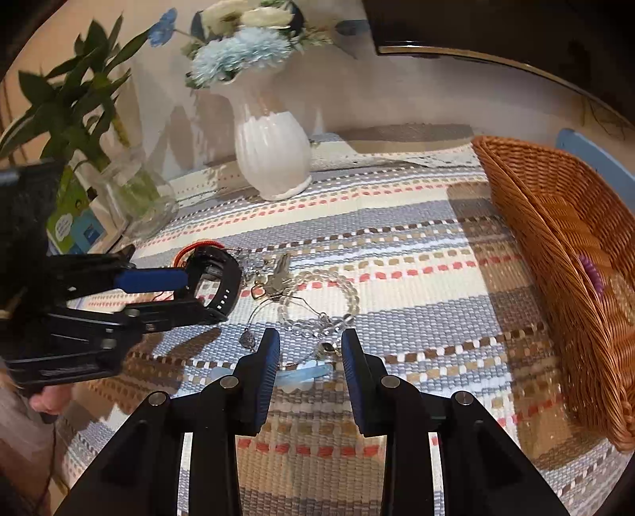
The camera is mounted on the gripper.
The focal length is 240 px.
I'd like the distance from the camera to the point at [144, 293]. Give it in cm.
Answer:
Somewhere near 25.3 cm.
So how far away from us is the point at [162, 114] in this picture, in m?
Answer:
I'd estimate 0.325 m.
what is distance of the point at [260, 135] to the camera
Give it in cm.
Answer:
That's 24.0 cm.
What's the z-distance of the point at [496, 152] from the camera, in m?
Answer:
The camera is 0.177 m from the point at [496, 152].
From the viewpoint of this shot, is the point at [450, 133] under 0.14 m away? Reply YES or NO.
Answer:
NO
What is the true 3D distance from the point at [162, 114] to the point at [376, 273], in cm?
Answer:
roughly 46.6 cm
